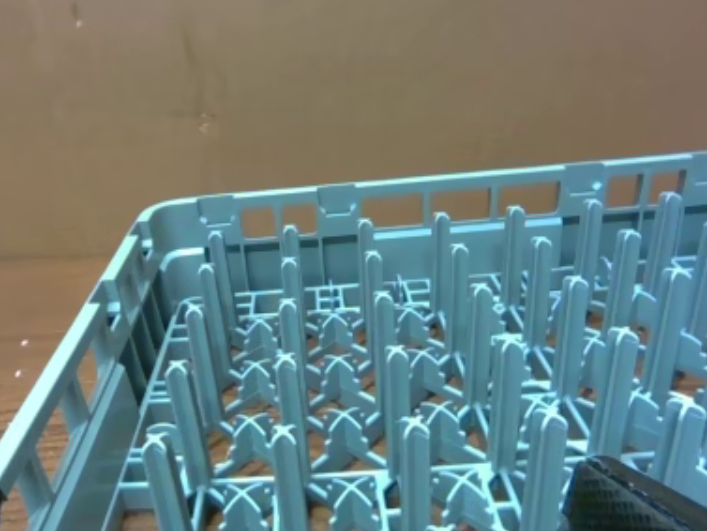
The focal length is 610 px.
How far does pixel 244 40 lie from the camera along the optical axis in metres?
0.545

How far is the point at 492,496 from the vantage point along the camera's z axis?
0.309 meters

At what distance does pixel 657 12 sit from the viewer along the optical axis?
548mm

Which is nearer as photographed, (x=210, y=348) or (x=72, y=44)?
(x=210, y=348)

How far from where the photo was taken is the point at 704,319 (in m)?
0.315

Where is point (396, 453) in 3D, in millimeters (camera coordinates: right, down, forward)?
(20, 92, 303)

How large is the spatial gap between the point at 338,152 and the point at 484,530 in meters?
0.391

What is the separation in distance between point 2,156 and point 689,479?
24.57 inches

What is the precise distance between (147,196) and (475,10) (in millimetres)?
356

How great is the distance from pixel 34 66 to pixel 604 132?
541 mm

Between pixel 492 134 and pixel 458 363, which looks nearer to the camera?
pixel 458 363

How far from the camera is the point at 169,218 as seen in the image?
0.348 metres

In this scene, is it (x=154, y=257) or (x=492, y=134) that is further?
(x=492, y=134)

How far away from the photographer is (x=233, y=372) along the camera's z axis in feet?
1.177

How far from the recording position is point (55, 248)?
2.072 feet

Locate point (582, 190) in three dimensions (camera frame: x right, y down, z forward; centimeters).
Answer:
(12.2, -4.1, 34.5)

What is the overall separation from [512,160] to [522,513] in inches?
15.74

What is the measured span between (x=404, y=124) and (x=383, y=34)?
84 mm

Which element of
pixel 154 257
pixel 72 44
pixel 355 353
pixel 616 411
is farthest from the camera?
pixel 72 44

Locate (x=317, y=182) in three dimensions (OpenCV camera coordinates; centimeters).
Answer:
(-3.7, -8.2, 60.3)

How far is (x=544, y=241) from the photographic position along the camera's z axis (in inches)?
13.54

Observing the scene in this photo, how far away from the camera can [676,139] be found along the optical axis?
0.597 metres

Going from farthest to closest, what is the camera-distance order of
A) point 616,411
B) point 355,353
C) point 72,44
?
point 72,44, point 355,353, point 616,411
